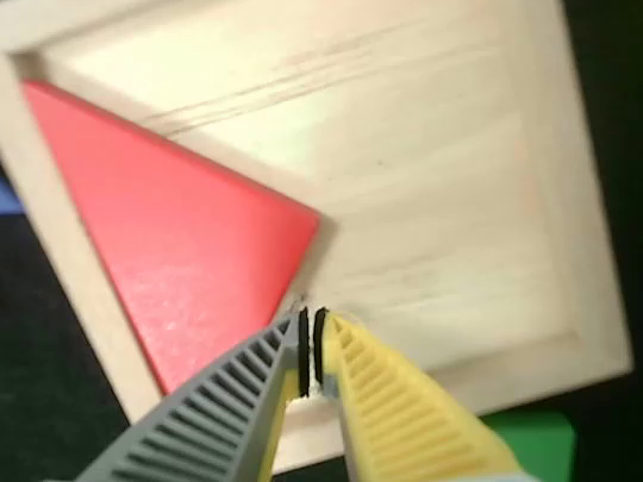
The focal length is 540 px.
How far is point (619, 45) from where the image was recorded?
11.5 cm

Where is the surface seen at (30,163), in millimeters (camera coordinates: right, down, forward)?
(-61, -16, 116)

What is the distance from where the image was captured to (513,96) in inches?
4.58

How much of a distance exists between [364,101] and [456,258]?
42mm

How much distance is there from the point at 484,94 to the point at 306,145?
1.56 inches

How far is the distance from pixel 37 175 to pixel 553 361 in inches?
4.96

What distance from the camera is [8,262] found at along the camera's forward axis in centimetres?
12.9

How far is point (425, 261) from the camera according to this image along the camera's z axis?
127 millimetres

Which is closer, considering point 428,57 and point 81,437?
point 428,57

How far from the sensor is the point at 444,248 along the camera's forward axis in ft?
0.414

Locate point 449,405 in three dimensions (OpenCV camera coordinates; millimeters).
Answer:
(23, 29, 96)

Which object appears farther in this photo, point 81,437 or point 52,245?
point 81,437

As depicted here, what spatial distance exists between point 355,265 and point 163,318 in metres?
0.046

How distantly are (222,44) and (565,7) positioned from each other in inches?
2.84

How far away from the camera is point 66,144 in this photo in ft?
0.375

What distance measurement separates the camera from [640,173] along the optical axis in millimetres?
123

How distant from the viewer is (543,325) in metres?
0.131

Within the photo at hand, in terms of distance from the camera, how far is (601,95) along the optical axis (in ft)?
0.388

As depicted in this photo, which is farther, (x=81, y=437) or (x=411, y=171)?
(x=81, y=437)

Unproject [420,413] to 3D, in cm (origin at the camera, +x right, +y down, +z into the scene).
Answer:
(1.7, 3.0, 9.5)
